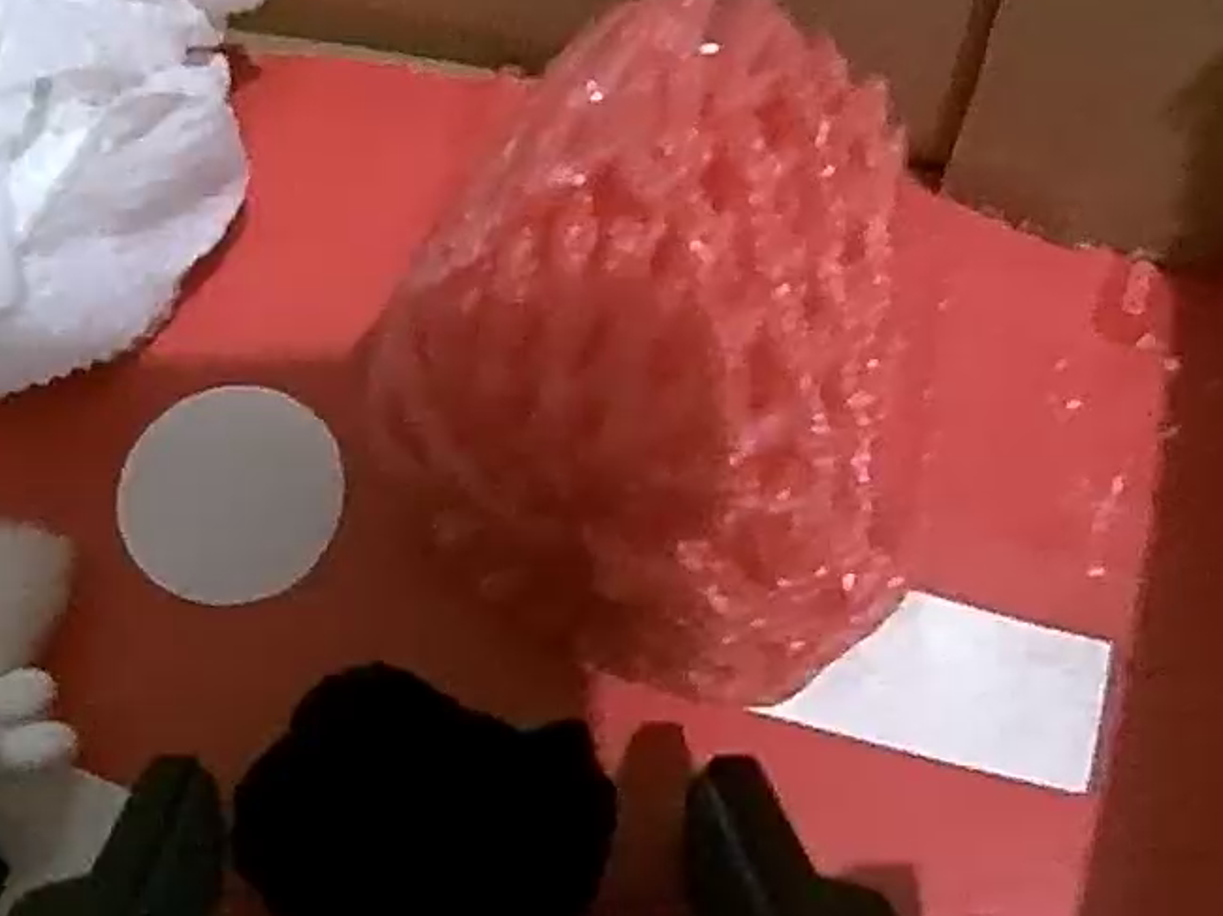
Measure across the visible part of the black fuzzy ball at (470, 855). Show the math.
True span ≈ 3.9 cm
Edges: (238, 786), (599, 893)
Apparent span = √((599 − 238)² + (893 − 786)²) = 377 px
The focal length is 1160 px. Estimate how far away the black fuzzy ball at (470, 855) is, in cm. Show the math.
Distance = focal length × true span / apparent span = 1160 × 3.9 / 377 = 12.0 cm
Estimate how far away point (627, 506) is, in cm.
10.9
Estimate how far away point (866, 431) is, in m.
0.109
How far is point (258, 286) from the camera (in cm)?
16.6
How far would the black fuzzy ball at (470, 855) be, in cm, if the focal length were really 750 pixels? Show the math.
Distance = focal length × true span / apparent span = 750 × 3.9 / 377 = 7.8 cm
